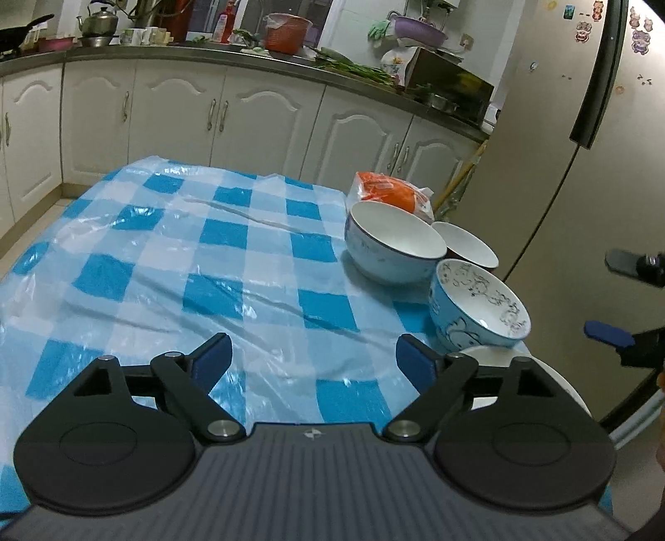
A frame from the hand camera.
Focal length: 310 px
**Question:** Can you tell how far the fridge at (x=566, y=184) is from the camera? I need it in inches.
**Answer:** That's 22 in.

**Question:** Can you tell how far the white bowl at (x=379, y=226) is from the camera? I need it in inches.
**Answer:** That's 15 in.

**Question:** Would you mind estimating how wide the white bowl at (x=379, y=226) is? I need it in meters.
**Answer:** Looks like 0.10 m.

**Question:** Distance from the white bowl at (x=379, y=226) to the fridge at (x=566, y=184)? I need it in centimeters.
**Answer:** I'd say 59 cm.

